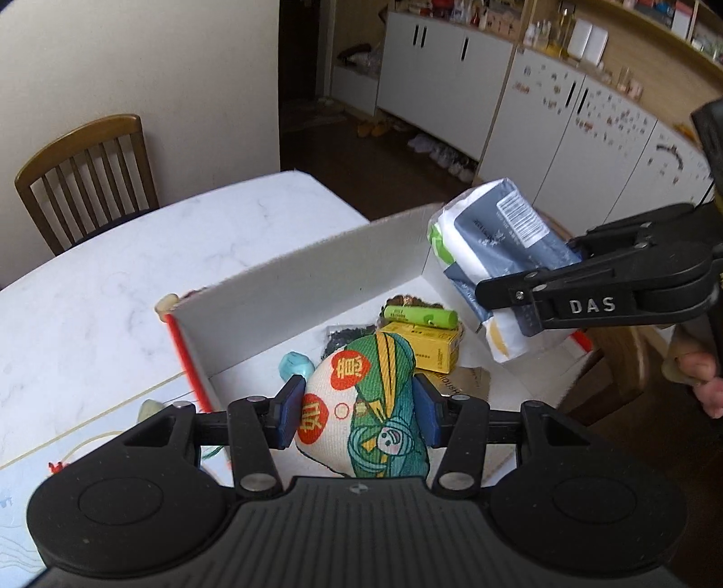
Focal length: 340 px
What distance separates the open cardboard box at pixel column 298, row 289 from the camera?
29 centimeters
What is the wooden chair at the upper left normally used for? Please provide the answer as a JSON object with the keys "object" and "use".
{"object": "wooden chair", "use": "sitting"}
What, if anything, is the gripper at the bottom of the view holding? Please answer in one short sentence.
It is holding a stuffed, colourful patterned fabric item between its two jaws.
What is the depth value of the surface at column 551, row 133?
136 centimeters
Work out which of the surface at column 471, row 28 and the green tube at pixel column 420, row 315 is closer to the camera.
the green tube at pixel column 420, row 315
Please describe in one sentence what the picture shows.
Two black grippers hold items over an open white box containing various small objects, beside a white table with a wooden chair, with white cabinets in the background.
